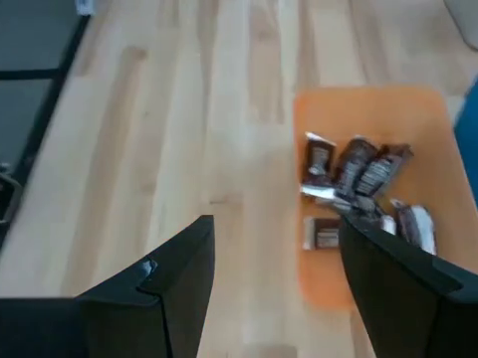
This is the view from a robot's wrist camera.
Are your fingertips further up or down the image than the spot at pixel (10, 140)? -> down
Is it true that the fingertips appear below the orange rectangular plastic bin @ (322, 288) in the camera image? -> no
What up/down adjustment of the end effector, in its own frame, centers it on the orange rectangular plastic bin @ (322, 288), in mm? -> 126 down
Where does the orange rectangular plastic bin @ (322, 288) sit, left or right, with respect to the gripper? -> right
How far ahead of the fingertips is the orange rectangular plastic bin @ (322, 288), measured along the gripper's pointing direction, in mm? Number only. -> 123
